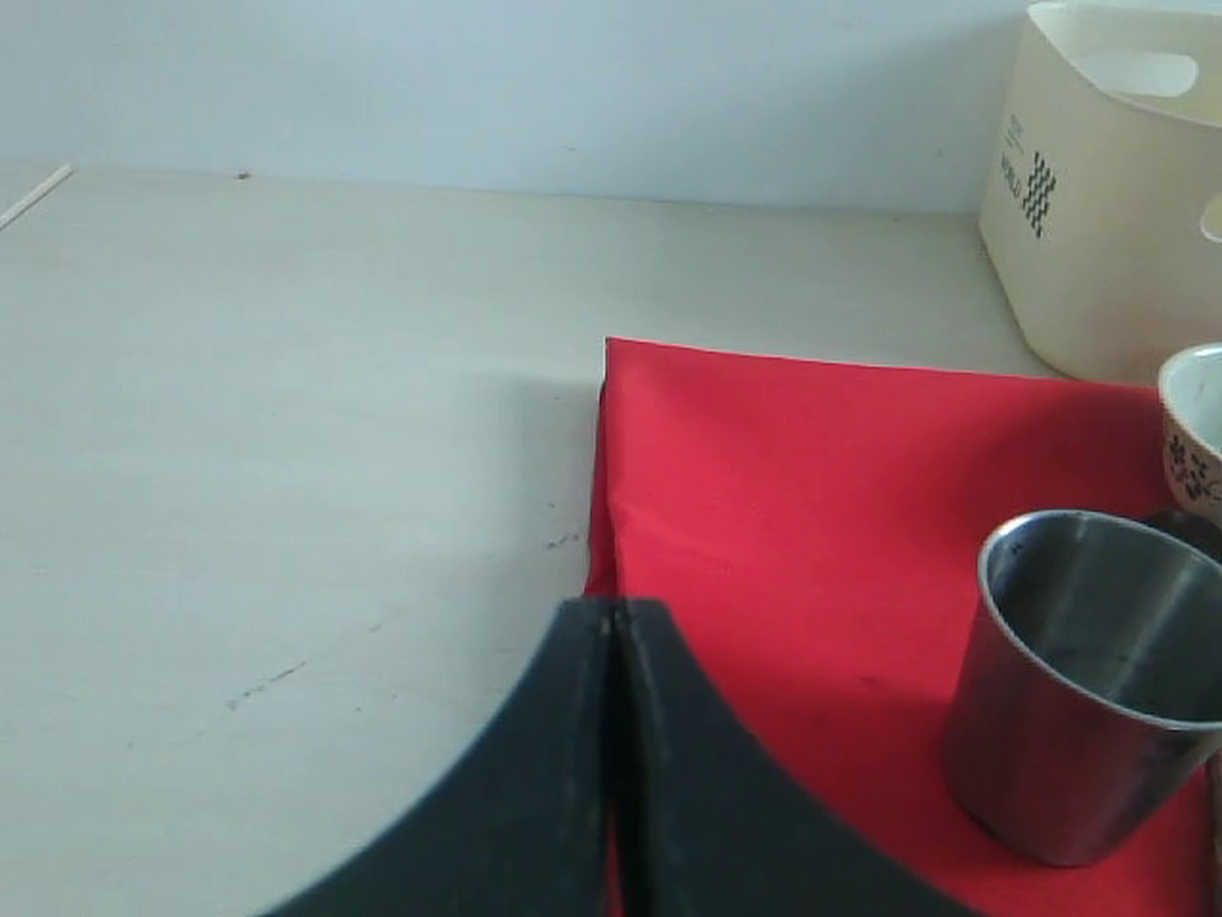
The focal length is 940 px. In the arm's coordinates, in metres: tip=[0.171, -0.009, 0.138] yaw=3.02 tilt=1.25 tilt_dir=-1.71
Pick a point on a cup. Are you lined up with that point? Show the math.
Cup: at (1098, 669)
Spot straight below the gripper: below the image
Error right in the image ≈ 0.161 m
Error up in the image ≈ 0.108 m
Image right, in the arm's axes = (cos(yaw), sin(yaw)) = (cos(3.02), sin(3.02)) = (-0.993, 0.121)
Image up, in the arm's axes = (-sin(yaw), cos(yaw)) = (-0.121, -0.993)
Move = error right × image right + error up × image up = 0.161 × (-0.993, 0.121) + 0.108 × (-0.121, -0.993) = (-0.173, -0.088) m
Goal = tip + move = (0.171, -0.009) + (-0.173, -0.088) = (-0.002, -0.097) m
Distance to move = √((-0.173)² + (-0.088)²) = 0.194 m
Lined up (within 0.02 m)? 0.194 ≥ 0.02, so no
